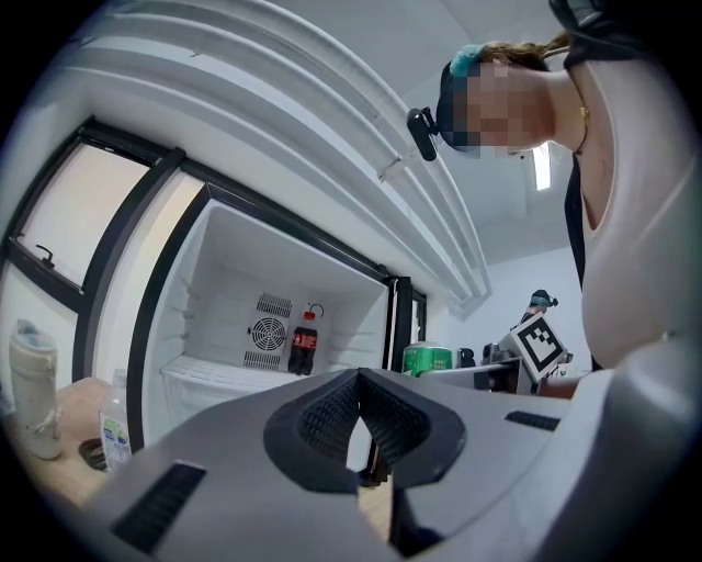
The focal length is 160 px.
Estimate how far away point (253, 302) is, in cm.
36.7
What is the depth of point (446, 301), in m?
1.806
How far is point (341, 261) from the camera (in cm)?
30.4
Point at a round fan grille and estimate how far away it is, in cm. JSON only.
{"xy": [264, 329], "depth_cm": 36.7}
